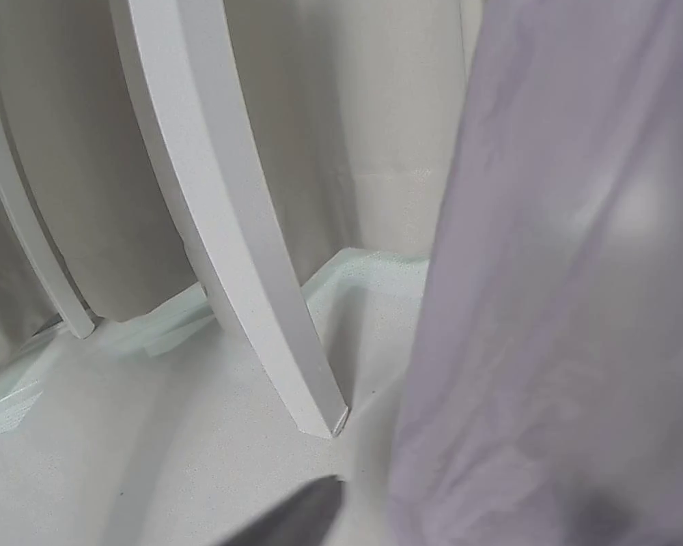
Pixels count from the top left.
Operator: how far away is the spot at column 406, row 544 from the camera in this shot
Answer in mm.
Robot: Around 148 millimetres.
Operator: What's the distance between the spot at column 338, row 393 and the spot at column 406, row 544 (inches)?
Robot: Around 3.8 inches.
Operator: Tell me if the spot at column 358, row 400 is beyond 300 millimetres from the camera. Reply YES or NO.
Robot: NO.
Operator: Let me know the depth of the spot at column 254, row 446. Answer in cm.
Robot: Around 22.7 centimetres.
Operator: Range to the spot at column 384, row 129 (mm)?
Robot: Around 303 millimetres.
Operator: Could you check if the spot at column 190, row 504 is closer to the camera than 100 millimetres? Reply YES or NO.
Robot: NO.
